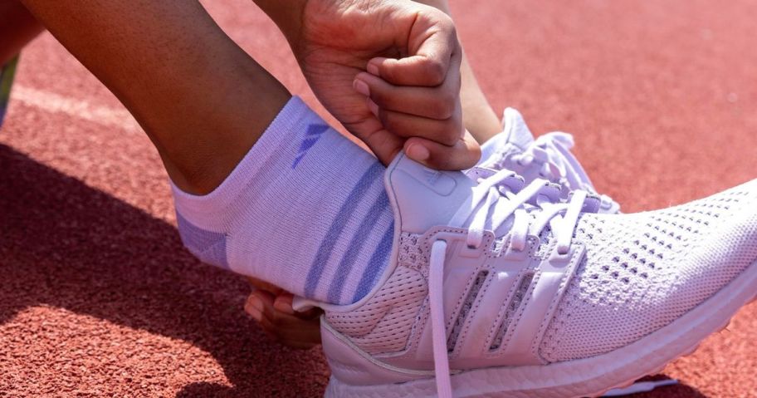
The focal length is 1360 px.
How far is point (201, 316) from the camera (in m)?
0.838
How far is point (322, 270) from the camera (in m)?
0.741
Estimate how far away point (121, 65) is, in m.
0.712
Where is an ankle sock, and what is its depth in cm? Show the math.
Pixel: (296, 212)
Endpoints: (175, 203), (393, 218)
Size in pixels = sqrt((393 - 175)^2 + (218 - 203)^2) = 219 px
Real size: about 11.8 cm
Depth = focal length * real size / size in pixels = 1360 * 11.8 / 219 = 73.3 cm
